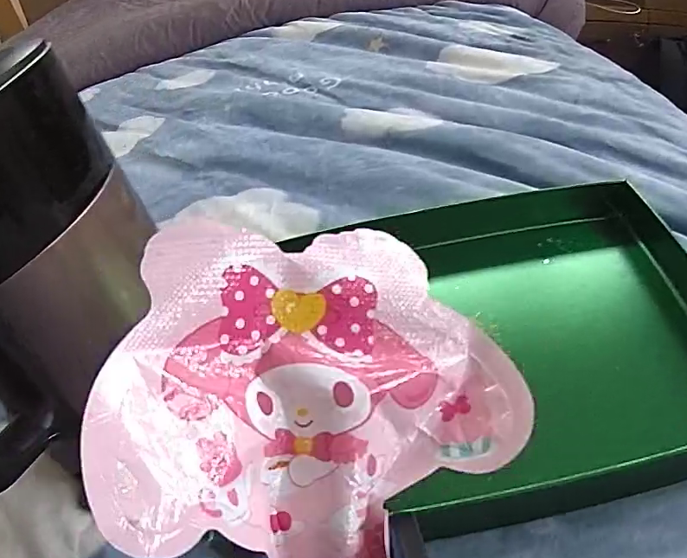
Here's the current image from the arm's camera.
The depth gap between the spot at (495, 179) and the farther spot at (535, 22) is 17.4 in.
As the crow flies, the spot at (100, 82) to the spot at (292, 242) is 39.8 in.
In terms of distance to the camera, between the spot at (100, 82) and the spot at (487, 518) the larger belongs to the spot at (100, 82).
Seen from the camera, the spot at (244, 499) lies at a depth of 4.0 in.
Between the spot at (292, 242) and the spot at (542, 467), the more distant from the lens is the spot at (292, 242).
